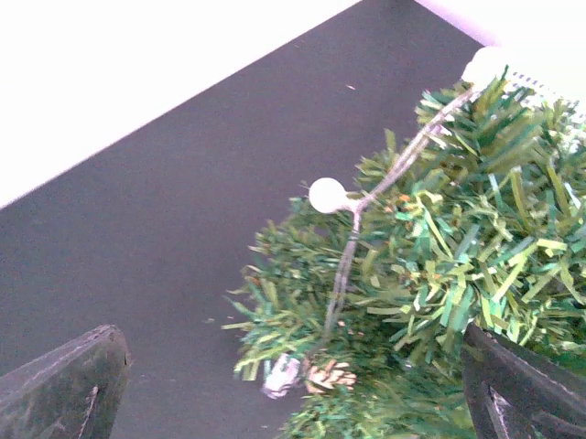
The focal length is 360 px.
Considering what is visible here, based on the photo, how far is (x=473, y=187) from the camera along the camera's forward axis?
0.408 ft

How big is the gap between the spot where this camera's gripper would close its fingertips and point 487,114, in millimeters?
101

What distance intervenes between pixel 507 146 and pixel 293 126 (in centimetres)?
42.8

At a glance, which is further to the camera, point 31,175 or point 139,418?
point 31,175

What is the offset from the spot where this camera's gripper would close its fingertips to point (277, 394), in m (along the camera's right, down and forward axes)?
(-0.018, 0.142, 0.268)

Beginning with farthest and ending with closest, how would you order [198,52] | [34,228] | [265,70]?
[265,70] → [198,52] → [34,228]

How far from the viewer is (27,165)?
15.84 inches

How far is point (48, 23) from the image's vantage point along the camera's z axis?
0.321 meters

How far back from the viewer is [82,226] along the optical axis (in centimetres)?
41.3

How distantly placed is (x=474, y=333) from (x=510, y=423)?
0.020 m

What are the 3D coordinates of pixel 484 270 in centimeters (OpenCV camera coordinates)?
(6.1, 1.5, 11.4)

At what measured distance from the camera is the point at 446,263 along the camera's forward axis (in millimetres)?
118

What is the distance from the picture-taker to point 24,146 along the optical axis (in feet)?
1.264

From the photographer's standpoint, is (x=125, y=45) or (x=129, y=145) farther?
(x=129, y=145)

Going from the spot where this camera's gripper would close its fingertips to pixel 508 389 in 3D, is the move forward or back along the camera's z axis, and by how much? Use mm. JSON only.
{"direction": "back", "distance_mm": 21}

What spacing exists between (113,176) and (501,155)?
1.450ft

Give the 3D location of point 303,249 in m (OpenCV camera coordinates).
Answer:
(0.005, 0.015, 0.194)

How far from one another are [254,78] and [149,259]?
0.323 meters

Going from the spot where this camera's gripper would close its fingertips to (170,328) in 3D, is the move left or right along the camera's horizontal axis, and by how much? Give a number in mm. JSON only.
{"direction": "left", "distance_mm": 132}

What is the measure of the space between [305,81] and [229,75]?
12.0 centimetres

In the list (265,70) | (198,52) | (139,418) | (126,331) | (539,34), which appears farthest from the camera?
(539,34)

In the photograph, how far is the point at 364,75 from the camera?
60.3 cm

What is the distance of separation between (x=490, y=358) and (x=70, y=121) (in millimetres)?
466

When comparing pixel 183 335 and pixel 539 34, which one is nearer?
pixel 183 335

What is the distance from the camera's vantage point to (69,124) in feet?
1.340

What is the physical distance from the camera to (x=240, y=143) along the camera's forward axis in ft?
1.642

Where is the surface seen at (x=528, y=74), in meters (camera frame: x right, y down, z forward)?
(0.342, -0.216, 0.520)
